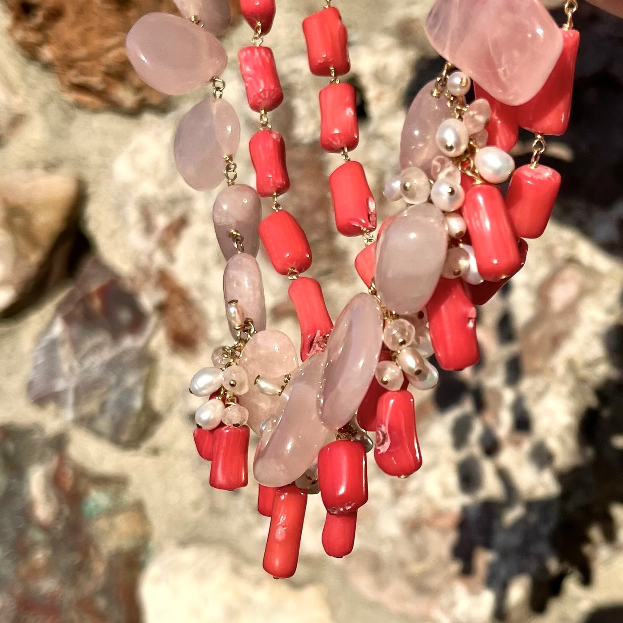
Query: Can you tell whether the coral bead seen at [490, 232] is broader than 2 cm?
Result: No.
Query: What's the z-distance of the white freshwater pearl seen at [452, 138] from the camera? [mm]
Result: Approximately 165 mm.
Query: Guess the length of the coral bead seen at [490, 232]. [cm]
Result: Approximately 1.7 cm.
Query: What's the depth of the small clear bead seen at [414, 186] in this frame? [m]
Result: Approximately 0.169 m.
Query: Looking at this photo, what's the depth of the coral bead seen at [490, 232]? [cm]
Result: Approximately 16.2 cm.
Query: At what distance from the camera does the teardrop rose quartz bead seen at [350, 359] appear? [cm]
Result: Approximately 16.9 cm.
